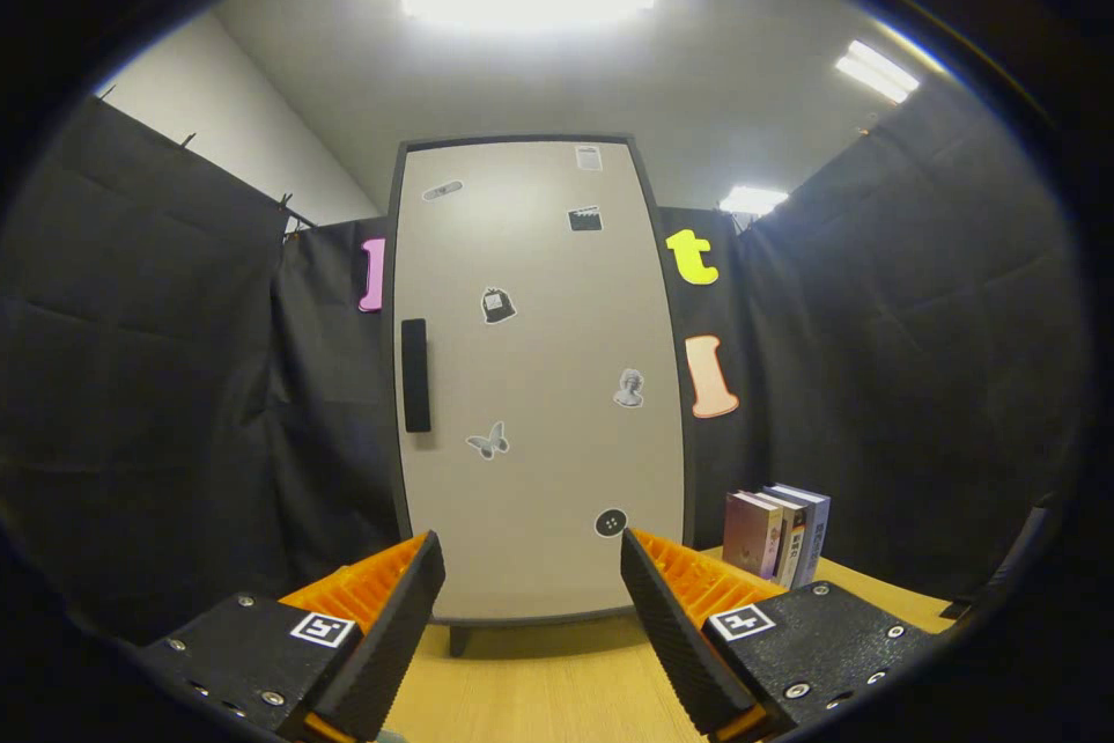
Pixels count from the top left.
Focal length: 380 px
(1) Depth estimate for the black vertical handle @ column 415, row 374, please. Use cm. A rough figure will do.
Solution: 41 centimeters
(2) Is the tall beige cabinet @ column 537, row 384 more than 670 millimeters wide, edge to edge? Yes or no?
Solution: no
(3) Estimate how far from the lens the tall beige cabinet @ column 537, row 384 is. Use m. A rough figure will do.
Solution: 0.43 meters
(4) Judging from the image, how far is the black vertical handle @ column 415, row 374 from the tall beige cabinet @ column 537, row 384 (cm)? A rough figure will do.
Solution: 14 centimeters
